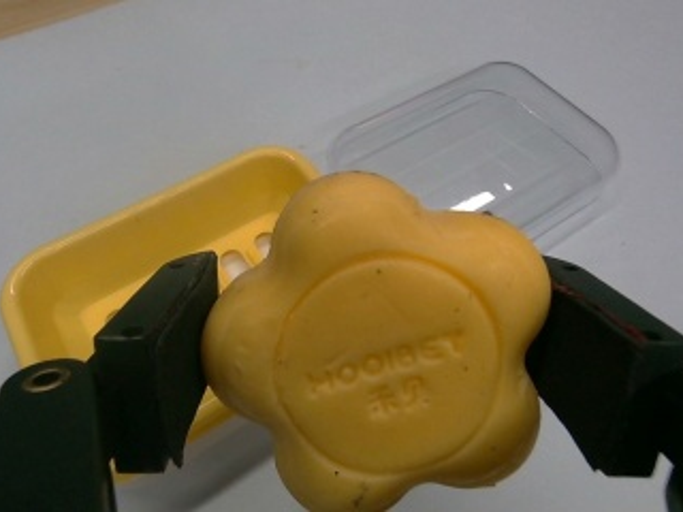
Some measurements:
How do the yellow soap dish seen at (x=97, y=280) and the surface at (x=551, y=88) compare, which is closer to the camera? the yellow soap dish seen at (x=97, y=280)
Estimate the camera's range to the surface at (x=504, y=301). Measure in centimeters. Close to 7.3 cm.
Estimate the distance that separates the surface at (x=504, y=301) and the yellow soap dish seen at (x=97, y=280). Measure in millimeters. Roughly 166 mm in a straight line.
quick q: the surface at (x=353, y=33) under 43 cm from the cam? yes
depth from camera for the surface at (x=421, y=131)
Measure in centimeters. 25.9 cm or so.
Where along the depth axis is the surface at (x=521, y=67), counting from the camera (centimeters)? 29.0 cm from the camera.
